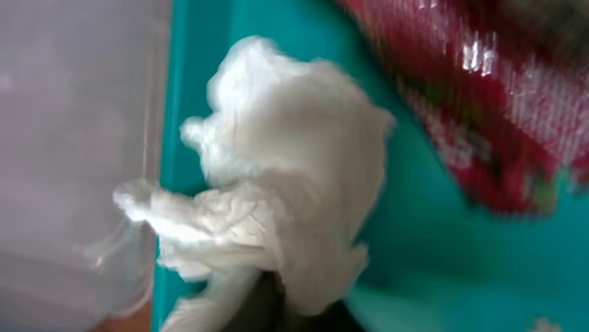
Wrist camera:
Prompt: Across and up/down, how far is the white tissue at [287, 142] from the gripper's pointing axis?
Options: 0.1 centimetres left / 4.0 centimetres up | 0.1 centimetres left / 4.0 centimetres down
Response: 0.1 centimetres left / 4.0 centimetres up

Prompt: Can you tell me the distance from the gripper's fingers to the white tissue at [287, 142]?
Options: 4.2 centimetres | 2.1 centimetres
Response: 4.2 centimetres

